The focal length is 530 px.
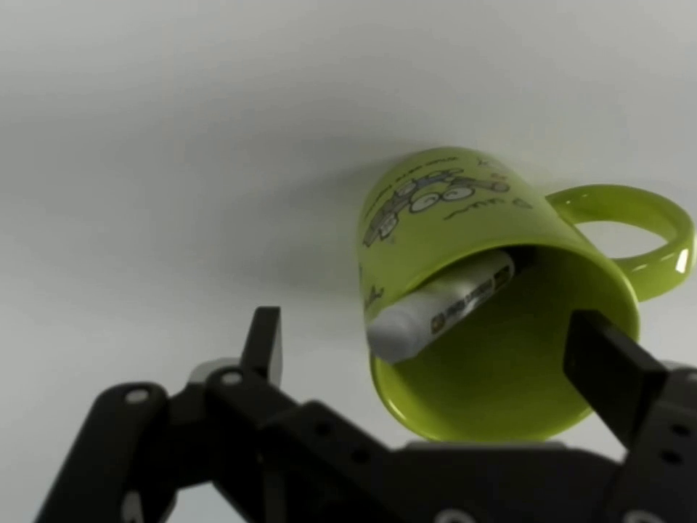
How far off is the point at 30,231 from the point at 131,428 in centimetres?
19.2

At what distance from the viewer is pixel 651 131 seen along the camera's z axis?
238 millimetres

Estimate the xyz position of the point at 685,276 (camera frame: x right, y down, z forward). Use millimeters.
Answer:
(116, 5, 189)

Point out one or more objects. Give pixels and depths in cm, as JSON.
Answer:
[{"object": "white marker", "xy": [433, 309], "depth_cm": 15.1}]

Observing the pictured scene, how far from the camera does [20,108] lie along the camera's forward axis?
8.65 inches

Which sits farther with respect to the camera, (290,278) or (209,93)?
(290,278)

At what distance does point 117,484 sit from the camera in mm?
83

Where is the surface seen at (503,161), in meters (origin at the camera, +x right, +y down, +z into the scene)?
(0.069, -0.045, 0.242)

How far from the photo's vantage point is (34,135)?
0.739 ft

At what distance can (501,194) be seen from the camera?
0.605ft

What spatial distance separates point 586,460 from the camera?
0.311 ft

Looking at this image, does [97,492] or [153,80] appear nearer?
[97,492]

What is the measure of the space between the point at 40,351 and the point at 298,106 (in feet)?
0.629

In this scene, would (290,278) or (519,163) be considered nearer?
(519,163)

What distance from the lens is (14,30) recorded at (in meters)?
0.206

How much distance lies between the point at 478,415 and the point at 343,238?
10.2cm

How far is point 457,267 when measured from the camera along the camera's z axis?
0.179 metres
